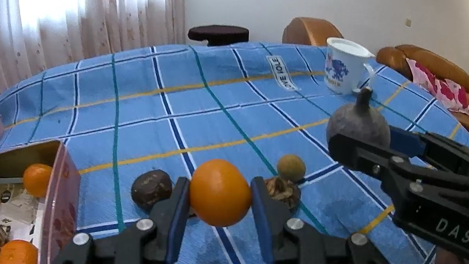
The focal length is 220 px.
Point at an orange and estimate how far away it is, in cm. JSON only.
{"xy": [219, 192], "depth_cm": 10.5}
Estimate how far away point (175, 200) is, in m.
0.096
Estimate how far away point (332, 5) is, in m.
1.936
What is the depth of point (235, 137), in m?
0.261
